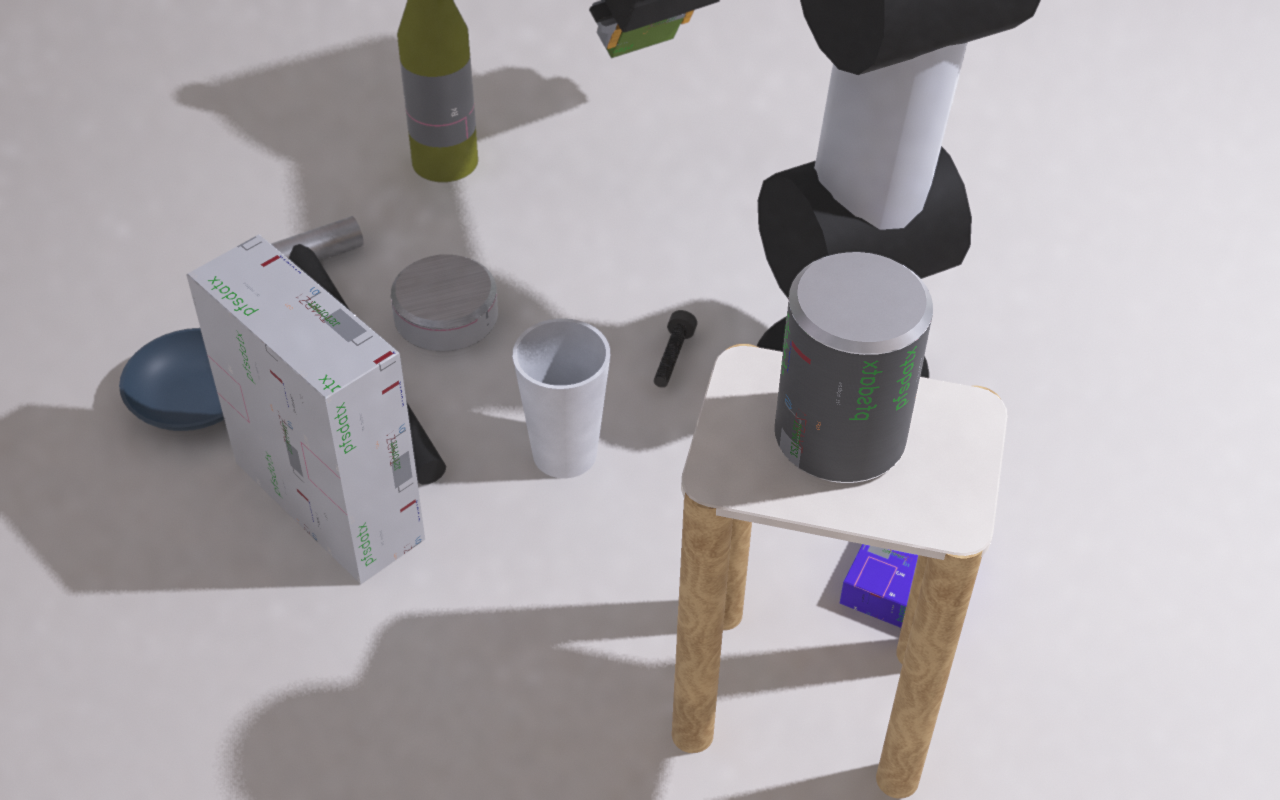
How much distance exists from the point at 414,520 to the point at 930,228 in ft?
1.36

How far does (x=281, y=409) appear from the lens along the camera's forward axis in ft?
3.59

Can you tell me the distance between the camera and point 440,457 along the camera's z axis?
48.05 inches

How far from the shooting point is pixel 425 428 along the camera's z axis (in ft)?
4.15

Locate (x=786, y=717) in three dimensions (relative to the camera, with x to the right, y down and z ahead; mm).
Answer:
(98, 212, 1098)

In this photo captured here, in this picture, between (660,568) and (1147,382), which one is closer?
(660,568)

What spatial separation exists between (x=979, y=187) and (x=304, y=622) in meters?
0.71

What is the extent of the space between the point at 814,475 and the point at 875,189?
26.5 cm

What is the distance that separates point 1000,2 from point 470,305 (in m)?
0.51

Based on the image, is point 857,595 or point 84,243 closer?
point 857,595

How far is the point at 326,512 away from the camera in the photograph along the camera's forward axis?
113.7cm

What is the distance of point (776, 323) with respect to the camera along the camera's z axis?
1.30m

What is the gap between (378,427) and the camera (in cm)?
107.6

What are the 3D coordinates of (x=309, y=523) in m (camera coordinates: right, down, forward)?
(-0.238, 0.089, 1.180)

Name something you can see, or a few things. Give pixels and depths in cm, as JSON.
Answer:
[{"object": "can", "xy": [851, 365], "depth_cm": 82.6}]

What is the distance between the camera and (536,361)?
1.21 metres

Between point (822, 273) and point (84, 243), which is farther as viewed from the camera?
point (84, 243)

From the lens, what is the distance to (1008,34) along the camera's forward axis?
1.62 m
